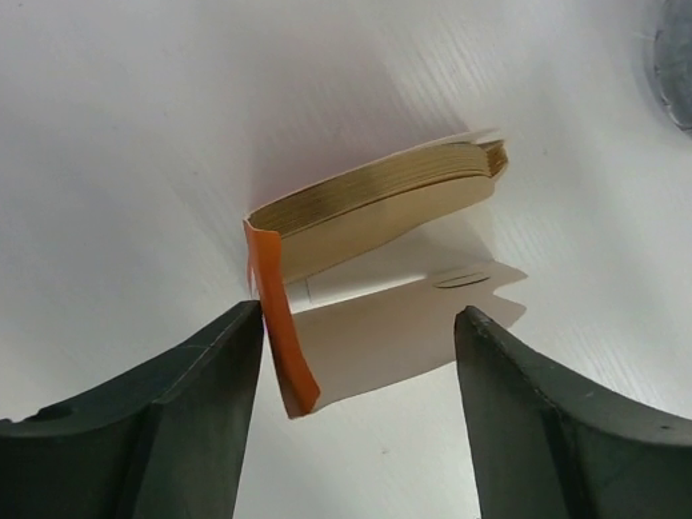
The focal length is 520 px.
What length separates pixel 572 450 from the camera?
6.7 centimetres

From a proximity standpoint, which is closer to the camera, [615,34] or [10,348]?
[10,348]

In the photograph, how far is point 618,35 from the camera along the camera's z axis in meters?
0.266

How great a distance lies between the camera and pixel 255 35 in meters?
0.232

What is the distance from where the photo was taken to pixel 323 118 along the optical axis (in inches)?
9.70

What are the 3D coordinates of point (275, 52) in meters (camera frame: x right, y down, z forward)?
(-0.032, -0.094, 0.235)

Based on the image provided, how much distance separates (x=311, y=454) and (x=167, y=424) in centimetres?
22.3

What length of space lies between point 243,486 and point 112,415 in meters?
0.235

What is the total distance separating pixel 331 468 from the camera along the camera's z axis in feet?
0.960

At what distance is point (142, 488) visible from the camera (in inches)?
2.83

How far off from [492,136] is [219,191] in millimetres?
140

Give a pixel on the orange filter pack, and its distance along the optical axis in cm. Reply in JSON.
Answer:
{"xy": [276, 312], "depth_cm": 13.3}

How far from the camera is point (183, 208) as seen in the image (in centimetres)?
24.3

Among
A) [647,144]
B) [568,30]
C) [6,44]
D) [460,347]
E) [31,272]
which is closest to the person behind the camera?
[460,347]

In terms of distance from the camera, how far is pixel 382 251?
0.880 ft

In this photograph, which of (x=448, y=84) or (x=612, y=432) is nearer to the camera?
(x=612, y=432)

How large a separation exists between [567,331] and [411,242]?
113mm

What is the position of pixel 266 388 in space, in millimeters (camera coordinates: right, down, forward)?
(-42, 68, 274)
